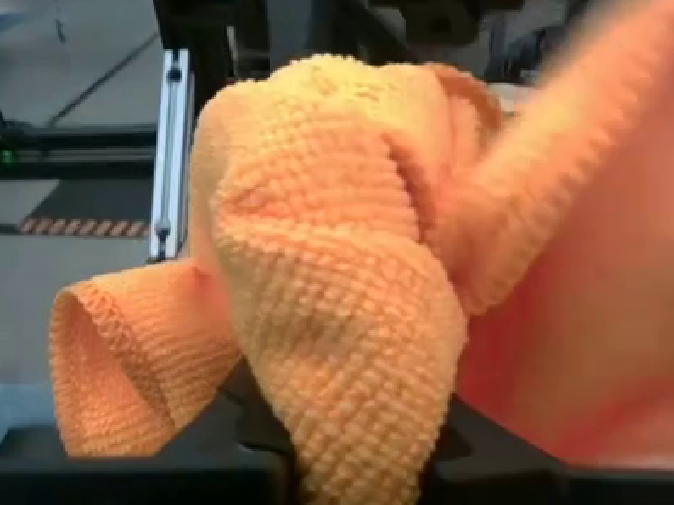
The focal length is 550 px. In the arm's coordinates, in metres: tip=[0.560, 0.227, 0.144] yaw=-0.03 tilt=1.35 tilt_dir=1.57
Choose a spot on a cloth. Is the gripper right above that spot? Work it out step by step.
Cloth: at (584, 232)
Spot straight below the gripper: (324, 342)
Gap right in the image ≈ 0.057 m
Gap up in the image ≈ 0.017 m
Image right, in the arm's axes = (cos(yaw), sin(yaw)) = (cos(-0.03), sin(-0.03)) = (1.000, -0.030)
Image up, in the arm's axes = (-sin(yaw), cos(yaw)) = (0.030, 1.000)
Move = gap right × image right + gap up × image up = 0.057 × (1.000, -0.030) + 0.017 × (0.030, 1.000) = (0.058, 0.015) m
Goal = tip + move = (0.560, 0.227) + (0.058, 0.015) = (0.618, 0.242) m
Length of the move = √(0.058² + 0.015²) = 0.060 m
Lined up (within 0.02 m)? 0.060 ≥ 0.02, so no
